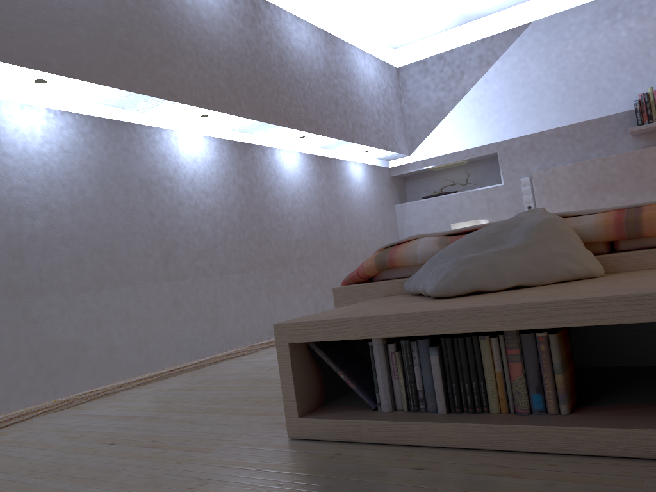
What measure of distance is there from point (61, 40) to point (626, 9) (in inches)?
155

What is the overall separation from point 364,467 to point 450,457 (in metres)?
0.18

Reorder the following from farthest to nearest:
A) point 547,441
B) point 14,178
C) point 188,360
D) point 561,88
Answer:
1. point 561,88
2. point 188,360
3. point 14,178
4. point 547,441

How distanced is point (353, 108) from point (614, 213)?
2924 millimetres

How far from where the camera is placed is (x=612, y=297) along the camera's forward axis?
107 centimetres

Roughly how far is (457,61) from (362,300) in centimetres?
355

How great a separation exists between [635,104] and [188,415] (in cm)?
376

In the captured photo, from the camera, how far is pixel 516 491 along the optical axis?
0.99 metres

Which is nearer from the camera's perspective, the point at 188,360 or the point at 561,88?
the point at 188,360

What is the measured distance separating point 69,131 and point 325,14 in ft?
7.85

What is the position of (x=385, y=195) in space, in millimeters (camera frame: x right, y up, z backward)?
(533, 468, -5222)

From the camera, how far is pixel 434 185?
5450 millimetres

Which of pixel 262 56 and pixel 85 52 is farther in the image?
pixel 262 56

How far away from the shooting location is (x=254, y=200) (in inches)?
143

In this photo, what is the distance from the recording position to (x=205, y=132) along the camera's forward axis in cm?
335

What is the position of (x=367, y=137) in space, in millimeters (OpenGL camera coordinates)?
(318, 876, -4582)

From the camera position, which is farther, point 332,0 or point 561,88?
point 561,88

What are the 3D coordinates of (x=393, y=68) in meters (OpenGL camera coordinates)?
(0.60, 1.62, -5.21)

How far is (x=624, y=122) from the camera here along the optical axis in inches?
169

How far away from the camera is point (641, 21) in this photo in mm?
4208

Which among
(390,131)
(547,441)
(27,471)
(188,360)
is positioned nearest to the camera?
(547,441)

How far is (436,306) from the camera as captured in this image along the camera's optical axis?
1.35m

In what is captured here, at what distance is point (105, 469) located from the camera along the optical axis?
1453mm
